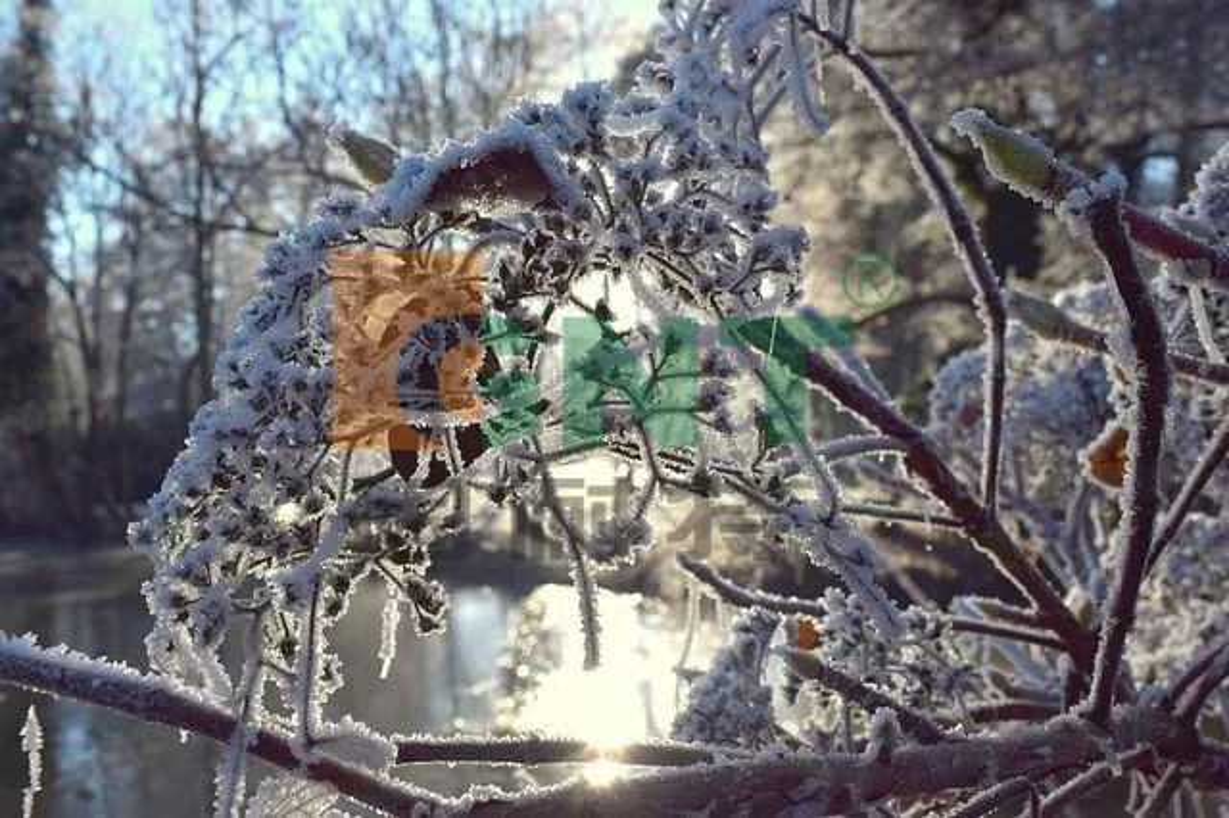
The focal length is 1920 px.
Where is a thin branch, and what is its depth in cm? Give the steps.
Pixel: (1141, 450)
Endpoints: (1103, 722), (1114, 196)
Size in the image = sqrt((1114 - 1103)**2 + (722 - 196)**2) = 526 px
True size ~ 11.7 cm
Depth = focal length * true size / size in the image = 1920 * 11.7 / 526 = 42.7 cm
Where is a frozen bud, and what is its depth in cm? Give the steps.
Pixel: (1016, 158)
Endpoints: (955, 114), (1066, 191)
Size in the image = sqrt((1066 - 955)**2 + (191 - 114)**2) = 135 px
True size ~ 2.8 cm
Depth = focal length * true size / size in the image = 1920 * 2.8 / 135 = 39.8 cm
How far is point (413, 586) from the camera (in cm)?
38.2
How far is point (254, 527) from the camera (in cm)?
36.3
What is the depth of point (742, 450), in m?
0.398
